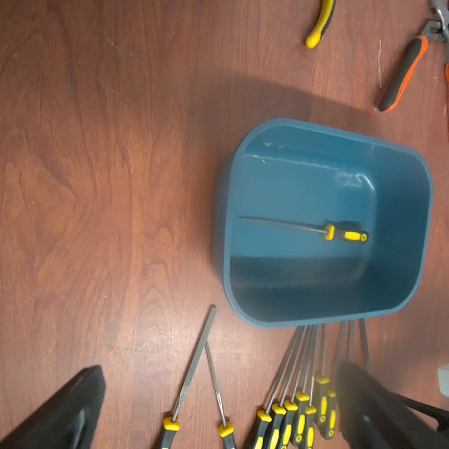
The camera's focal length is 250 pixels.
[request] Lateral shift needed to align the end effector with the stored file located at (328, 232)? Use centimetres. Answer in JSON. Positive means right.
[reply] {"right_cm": 12.8}
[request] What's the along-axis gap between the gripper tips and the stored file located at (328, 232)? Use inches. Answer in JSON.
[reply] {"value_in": 8.1}
